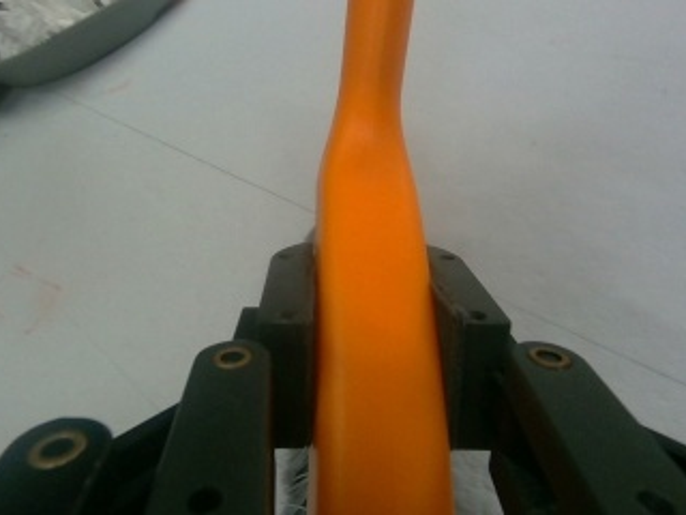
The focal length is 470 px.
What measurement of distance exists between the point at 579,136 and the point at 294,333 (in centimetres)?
14.1

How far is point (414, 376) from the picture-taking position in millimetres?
79

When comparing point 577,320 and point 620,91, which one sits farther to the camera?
point 620,91

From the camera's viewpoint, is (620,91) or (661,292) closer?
(661,292)

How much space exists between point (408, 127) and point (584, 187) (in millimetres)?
71

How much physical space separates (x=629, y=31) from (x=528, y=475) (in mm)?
187

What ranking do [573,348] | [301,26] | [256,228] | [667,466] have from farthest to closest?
[301,26] > [256,228] > [573,348] > [667,466]

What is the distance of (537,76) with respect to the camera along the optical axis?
18.7cm

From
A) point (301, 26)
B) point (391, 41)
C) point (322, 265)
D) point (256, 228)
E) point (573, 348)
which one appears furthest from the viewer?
point (301, 26)

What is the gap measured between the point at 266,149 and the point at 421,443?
16.5 centimetres

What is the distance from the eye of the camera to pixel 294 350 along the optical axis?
76mm

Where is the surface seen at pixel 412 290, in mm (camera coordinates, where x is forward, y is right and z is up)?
(89, 13, -6)

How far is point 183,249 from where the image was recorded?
19.5 centimetres

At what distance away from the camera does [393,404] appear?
0.076m

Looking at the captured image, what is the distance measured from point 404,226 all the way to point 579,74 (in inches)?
5.15

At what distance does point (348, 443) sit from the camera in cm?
7.3

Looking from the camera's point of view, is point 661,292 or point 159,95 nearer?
point 661,292

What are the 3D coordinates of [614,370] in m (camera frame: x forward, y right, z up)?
(0.131, 0.074, -0.031)

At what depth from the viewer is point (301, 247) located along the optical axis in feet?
0.372

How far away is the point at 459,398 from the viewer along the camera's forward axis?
78 mm

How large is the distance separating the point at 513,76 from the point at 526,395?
0.530 feet

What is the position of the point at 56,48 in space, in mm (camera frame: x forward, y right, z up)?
(280, -178, 130)

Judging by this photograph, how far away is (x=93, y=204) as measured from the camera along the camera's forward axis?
0.745 ft
